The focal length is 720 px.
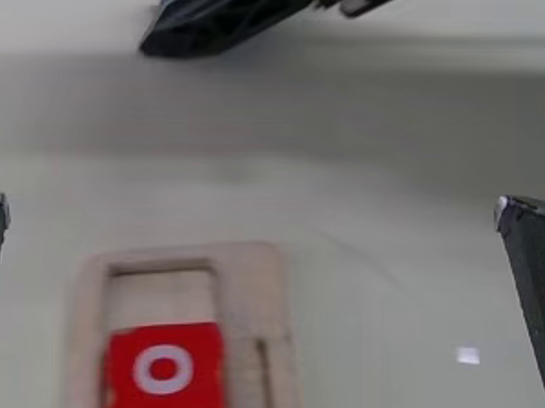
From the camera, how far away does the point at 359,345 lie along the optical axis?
19.8cm

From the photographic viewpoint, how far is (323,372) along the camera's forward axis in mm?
193

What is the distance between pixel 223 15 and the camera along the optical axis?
0.239 meters

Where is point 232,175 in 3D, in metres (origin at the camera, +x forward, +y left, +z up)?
(0.228, 0.013, 0.009)

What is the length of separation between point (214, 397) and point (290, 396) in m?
0.020

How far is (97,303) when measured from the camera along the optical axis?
0.200 metres

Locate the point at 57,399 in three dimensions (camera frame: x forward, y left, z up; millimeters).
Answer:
(187, 57, -52)

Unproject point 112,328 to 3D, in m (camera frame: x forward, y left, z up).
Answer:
(0.196, 0.044, -0.034)

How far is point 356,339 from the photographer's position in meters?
0.199

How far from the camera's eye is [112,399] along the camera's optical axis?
0.584 feet

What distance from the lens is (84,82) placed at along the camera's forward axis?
0.819ft

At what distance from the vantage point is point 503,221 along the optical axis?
10.5 centimetres

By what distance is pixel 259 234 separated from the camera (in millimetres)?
216

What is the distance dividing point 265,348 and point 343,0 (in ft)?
0.393
